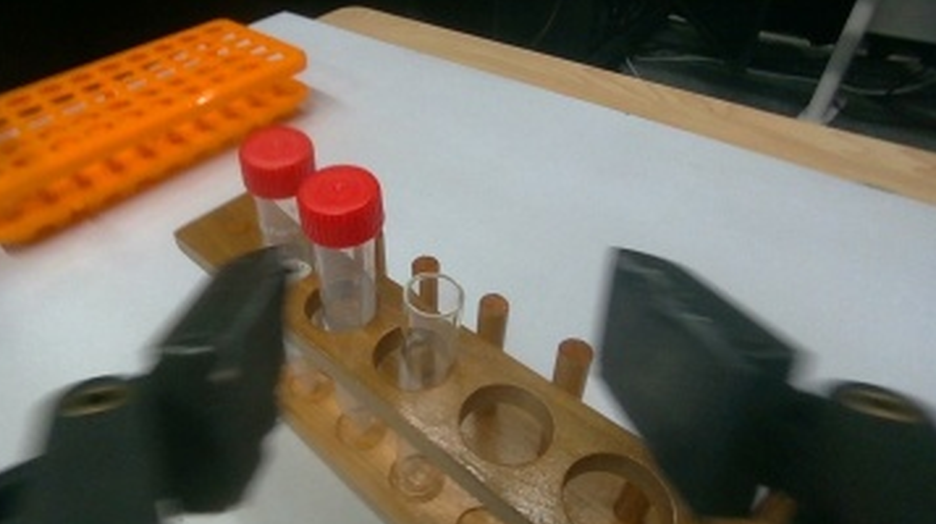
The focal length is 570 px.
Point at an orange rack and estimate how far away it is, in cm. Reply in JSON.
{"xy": [93, 132], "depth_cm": 35.6}
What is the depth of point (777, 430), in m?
0.066
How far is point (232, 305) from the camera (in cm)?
8.0
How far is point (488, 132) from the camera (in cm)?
40.3
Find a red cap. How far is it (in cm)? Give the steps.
Position in the image: (339, 189)
Edge pixels: (299, 213), (382, 200)
Size in pixels = √((382 − 299)² + (213 − 200)²) = 84 px
Real size ≈ 2.0 cm
Distance from the camera = focal length × real size ÷ size in pixels = 570 × 2.0 ÷ 84 = 13.6 cm
